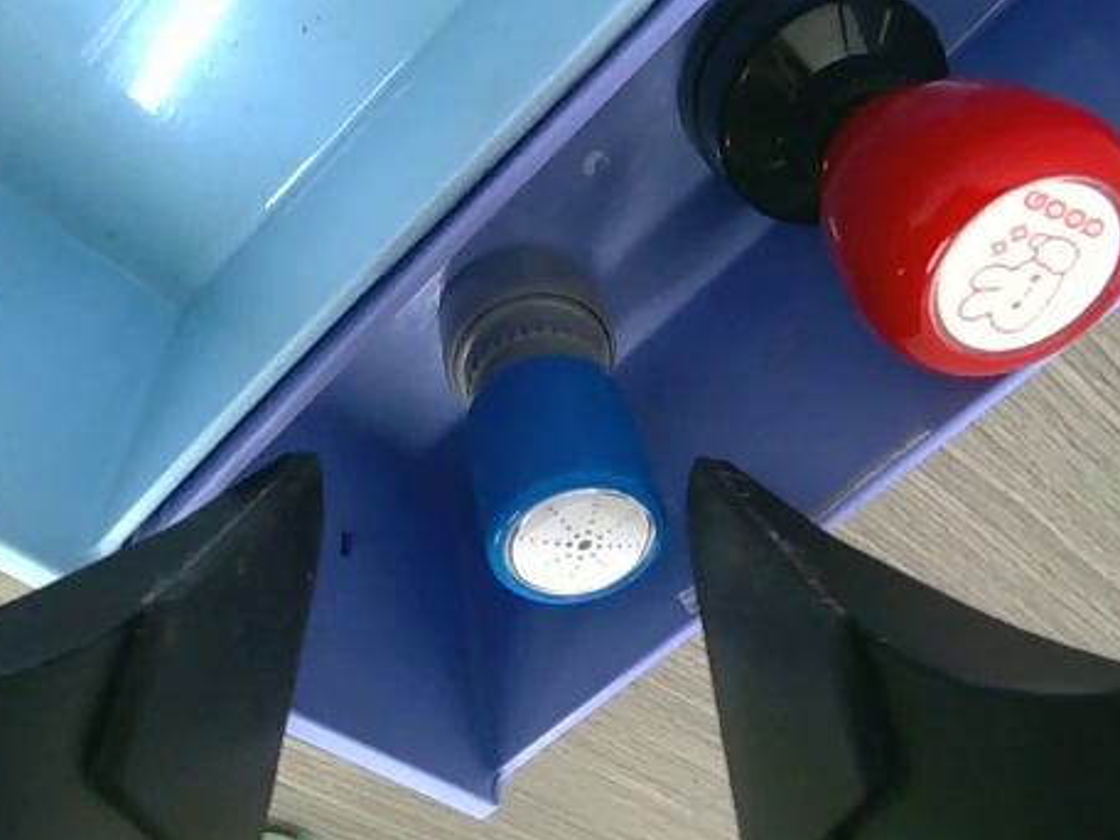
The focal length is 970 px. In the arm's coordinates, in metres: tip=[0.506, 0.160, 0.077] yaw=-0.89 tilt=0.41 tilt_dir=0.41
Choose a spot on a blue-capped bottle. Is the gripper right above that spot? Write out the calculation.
Blue-capped bottle: at (558, 465)
Going straight down, the gripper lands at: (499, 468)
Gap right in the picture ≈ 0.007 m
Gap up in the picture ≈ 0.007 m
Picture right, in the arm's axes = (cos(yaw), sin(yaw)) = (cos(-0.89), sin(-0.89)) = (0.629, -0.777)
Picture up, in the arm's axes = (-sin(yaw), cos(yaw)) = (0.777, 0.629)
Move = gap right × picture right + gap up × picture up = 0.007 × (0.629, -0.777) + 0.007 × (0.777, 0.629) = (0.010, -0.001) m
Target = tip + move = (0.506, 0.160) + (0.010, -0.001) = (0.516, 0.159) m
Length of the move = √(0.010² + (-0.001)²) = 0.010 m
Lined up (within 0.02 m)? 0.010 < 0.02, so yes
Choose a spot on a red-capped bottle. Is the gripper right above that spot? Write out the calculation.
Red-capped bottle: at (968, 222)
Going straight down, the gripper lands at: (499, 468)
Gap right in the picture ≈ 0.050 m
Gap up in the picture ≈ 0.049 m
Picture right, in the arm's axes = (cos(yaw), sin(yaw)) = (cos(-0.89), sin(-0.89)) = (0.629, -0.777)
Picture up, in the arm's axes = (-sin(yaw), cos(yaw)) = (0.777, 0.629)
Move = gap right × picture right + gap up × picture up = 0.050 × (0.629, -0.777) + 0.049 × (0.777, 0.629) = (0.070, -0.008) m
Target = tip + move = (0.506, 0.160) + (0.070, -0.008) = (0.576, 0.152) m
Length of the move = √(0.070² + (-0.008)²) = 0.070 m
Lined up (within 0.02 m)? 0.070 ≥ 0.02, so no
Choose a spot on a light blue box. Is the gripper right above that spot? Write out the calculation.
Light blue box: at (219, 60)
Going straight down, the gripper lands at: (499, 468)
Gap right in the picture ≈ -0.043 m
Gap up in the picture ≈ 0.053 m
Picture right, in the arm's axes = (cos(yaw), sin(yaw)) = (cos(-0.89), sin(-0.89)) = (0.629, -0.777)
Picture up, in the arm's axes = (-sin(yaw), cos(yaw)) = (0.777, 0.629)
Move = gap right × picture right + gap up × picture up = -0.043 × (0.629, -0.777) + 0.053 × (0.777, 0.629) = (0.014, 0.067) m
Target = tip + move = (0.506, 0.160) + (0.014, 0.067) = (0.520, 0.227) m
Length of the move = √(0.014² + 0.067²) = 0.068 m
Lined up (within 0.02 m)? 0.068 ≥ 0.02, so no
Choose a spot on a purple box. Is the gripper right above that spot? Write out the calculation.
Purple box: at (1104, 33)
Going straight down, the gripper lands at: (499, 468)
Gap right in the picture ≈ 0.096 m
Gap up in the picture ≈ 0.061 m
Picture right, in the arm's axes = (cos(yaw), sin(yaw)) = (cos(-0.89), sin(-0.89)) = (0.629, -0.777)
Picture up, in the arm's axes = (-sin(yaw), cos(yaw)) = (0.777, 0.629)
Move = gap right × picture right + gap up × picture up = 0.096 × (0.629, -0.777) + 0.061 × (0.777, 0.629) = (0.108, -0.036) m
Target = tip + move = (0.506, 0.160) + (0.108, -0.036) = (0.614, 0.124) m
Length of the move = √(0.108² + (-0.036)²) = 0.114 m
Lined up (within 0.02 m)? 0.114 ≥ 0.02, so no
